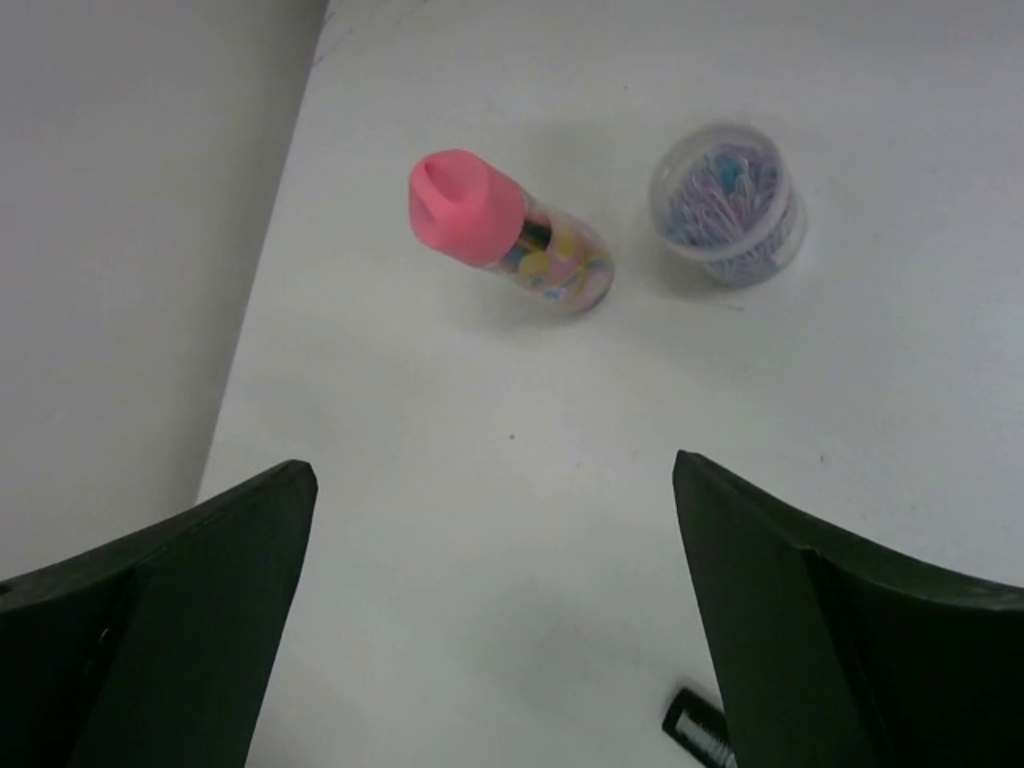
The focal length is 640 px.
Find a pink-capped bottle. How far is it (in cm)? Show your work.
Location: (471, 212)
Endpoints: (490, 269), (528, 193)
Span in pixels = √((528 − 490)² + (269 − 193)²) = 85 px
Real span ≈ 3.6 cm
Distance = focal length × real span / span in pixels = 640 × 3.6 / 85 = 27.1 cm
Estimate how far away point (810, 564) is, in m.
0.083
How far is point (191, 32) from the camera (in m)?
0.489
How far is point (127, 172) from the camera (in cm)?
47.5
